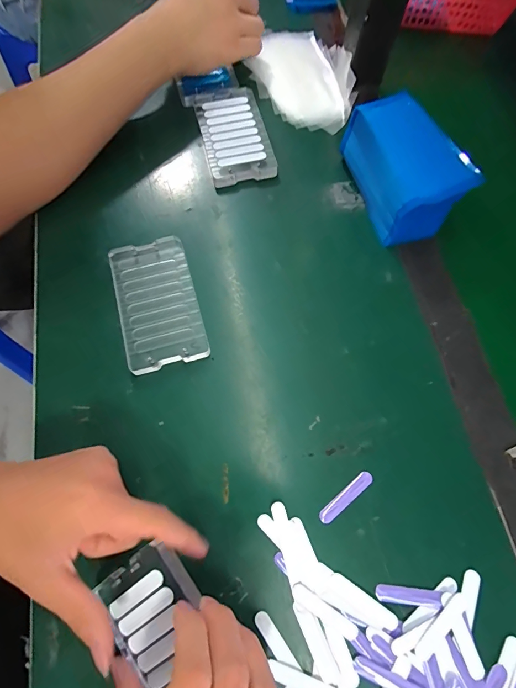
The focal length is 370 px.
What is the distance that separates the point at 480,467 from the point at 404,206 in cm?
22.6

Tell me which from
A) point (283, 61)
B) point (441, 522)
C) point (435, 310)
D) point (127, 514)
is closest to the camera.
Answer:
point (127, 514)

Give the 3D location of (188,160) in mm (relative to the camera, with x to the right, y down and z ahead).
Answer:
(-74, -195, 399)

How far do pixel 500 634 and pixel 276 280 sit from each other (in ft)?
1.04

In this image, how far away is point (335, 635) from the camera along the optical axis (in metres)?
0.26

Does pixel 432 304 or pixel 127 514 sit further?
pixel 432 304

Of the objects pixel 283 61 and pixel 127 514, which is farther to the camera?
pixel 283 61

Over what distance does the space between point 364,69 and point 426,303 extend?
0.889 ft

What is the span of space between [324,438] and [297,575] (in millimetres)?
100

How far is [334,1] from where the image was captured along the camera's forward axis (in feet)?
1.65

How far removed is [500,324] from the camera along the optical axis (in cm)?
62.9

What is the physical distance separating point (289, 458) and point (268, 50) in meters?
0.49

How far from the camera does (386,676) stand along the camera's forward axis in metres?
0.25

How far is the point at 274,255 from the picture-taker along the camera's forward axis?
0.37 metres

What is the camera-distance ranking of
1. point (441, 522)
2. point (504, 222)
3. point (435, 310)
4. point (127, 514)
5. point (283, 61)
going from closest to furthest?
point (127, 514) < point (441, 522) < point (435, 310) < point (283, 61) < point (504, 222)

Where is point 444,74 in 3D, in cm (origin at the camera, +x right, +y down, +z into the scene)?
(25.7, -37.2, 51.7)

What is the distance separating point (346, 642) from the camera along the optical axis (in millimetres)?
256

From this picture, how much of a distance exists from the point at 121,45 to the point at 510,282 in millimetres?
632

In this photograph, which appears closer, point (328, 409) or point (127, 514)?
point (127, 514)

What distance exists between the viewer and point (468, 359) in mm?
329

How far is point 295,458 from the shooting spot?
298 mm

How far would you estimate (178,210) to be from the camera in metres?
0.38

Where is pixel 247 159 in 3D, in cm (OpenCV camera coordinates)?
(-1.1, -19.4, 39.3)
